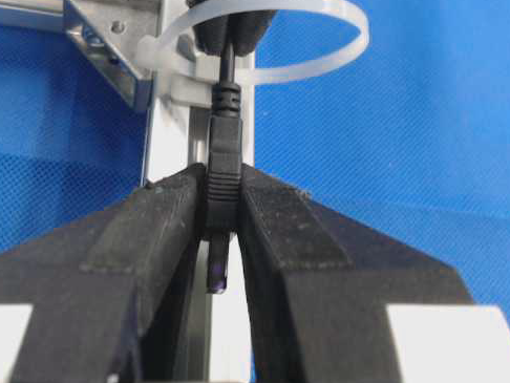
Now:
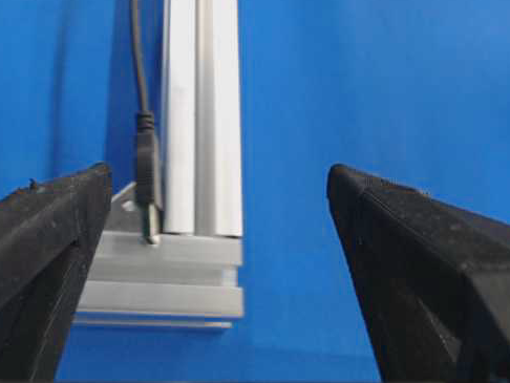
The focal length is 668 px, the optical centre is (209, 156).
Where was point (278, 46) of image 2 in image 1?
out of view
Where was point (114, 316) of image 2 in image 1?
out of view
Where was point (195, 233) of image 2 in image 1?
out of view
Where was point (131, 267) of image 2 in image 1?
out of view
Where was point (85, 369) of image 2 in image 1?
out of view
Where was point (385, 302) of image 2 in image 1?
on the gripper
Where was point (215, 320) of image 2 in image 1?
out of view
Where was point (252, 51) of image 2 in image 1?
out of view
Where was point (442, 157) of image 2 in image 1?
out of view
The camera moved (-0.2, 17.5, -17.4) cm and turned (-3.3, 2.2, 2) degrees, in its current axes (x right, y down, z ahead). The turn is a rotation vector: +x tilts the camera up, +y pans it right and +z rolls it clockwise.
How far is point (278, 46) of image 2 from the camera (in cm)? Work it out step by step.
Same point in image 1: out of view, so can't triangulate
Depth ≈ 30.2 cm
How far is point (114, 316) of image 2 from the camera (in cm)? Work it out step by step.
Same point in image 1: out of view, so can't triangulate
Depth ≈ 22.5 cm
